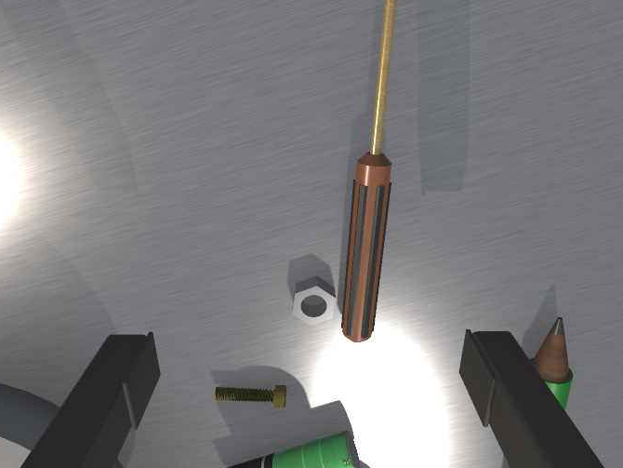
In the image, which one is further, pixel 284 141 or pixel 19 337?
pixel 19 337

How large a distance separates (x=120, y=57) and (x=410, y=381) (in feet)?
0.57

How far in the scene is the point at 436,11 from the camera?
0.452 ft

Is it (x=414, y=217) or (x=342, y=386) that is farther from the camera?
(x=342, y=386)

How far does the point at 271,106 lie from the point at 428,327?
0.11 m

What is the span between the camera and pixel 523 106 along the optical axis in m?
0.15

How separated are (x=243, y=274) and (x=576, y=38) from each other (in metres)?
0.14

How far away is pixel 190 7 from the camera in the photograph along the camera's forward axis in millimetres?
137

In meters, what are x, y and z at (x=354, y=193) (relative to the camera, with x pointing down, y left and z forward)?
(-0.014, -0.015, 0.154)

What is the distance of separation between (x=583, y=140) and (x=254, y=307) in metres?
0.14

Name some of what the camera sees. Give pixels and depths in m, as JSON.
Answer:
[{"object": "screwdriver", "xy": [370, 202], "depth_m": 0.150}, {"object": "nut", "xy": [313, 311], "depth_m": 0.177}, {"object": "battery", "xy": [302, 461], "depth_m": 0.198}, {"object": "bolt", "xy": [253, 394], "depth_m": 0.192}]

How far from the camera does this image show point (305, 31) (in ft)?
0.46

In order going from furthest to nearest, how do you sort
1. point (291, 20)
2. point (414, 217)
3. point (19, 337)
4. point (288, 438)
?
1. point (288, 438)
2. point (19, 337)
3. point (414, 217)
4. point (291, 20)

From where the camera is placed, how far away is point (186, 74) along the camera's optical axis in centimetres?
14.5

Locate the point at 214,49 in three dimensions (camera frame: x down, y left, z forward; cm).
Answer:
(-6.0, 3.2, 14.2)

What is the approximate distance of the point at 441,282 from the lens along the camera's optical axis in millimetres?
177

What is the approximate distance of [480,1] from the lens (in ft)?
0.45

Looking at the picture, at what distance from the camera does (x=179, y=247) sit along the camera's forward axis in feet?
0.56
